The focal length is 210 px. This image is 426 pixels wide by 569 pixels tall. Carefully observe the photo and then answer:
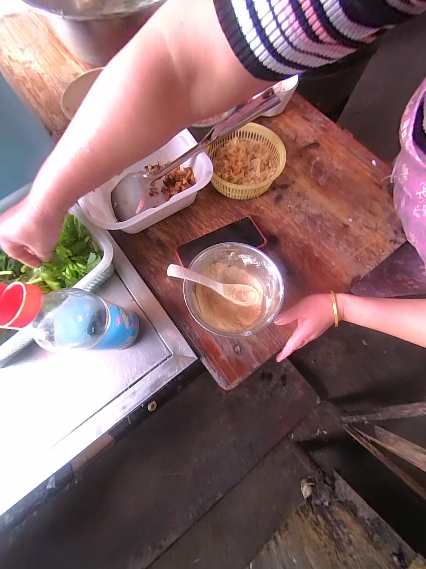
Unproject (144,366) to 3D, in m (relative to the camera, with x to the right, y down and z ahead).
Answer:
(-0.113, 0.134, 0.352)

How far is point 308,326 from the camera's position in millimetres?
338

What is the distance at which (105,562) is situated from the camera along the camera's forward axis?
2.778 ft

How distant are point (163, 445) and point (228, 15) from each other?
1.175m

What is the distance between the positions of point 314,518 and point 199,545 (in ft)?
2.119

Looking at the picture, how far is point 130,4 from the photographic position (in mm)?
616

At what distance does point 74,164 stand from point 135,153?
6.4 centimetres

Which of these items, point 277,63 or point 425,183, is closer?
point 277,63

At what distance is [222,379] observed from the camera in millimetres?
351

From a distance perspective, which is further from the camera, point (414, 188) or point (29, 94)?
point (29, 94)

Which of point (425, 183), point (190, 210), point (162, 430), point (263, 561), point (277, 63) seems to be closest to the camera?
point (277, 63)

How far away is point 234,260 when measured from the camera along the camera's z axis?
37.5 centimetres

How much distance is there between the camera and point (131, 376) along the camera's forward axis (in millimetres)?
349

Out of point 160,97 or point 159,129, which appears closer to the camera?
point 160,97

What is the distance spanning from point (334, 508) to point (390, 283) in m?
0.608

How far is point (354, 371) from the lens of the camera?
107.7cm

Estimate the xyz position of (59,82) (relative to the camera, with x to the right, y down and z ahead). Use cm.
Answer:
(-39.3, -51.6, 55.0)

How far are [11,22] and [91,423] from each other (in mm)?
1080

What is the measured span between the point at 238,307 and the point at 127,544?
47.52 inches

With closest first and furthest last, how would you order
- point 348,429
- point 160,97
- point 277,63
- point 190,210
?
point 277,63
point 160,97
point 190,210
point 348,429

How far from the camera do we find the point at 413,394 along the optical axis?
102.6 cm

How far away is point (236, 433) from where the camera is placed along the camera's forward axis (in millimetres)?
968

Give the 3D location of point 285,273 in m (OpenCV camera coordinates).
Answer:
(0.135, -0.020, 0.397)
